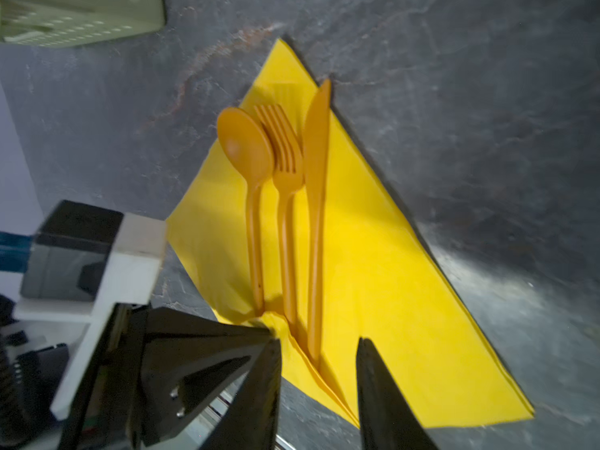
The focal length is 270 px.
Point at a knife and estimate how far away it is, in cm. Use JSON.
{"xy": [317, 117], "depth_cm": 13.5}
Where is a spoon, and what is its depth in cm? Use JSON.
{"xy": [245, 142], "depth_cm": 15.5}
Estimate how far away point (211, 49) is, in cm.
17.0
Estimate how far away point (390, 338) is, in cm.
14.9
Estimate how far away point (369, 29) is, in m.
0.12
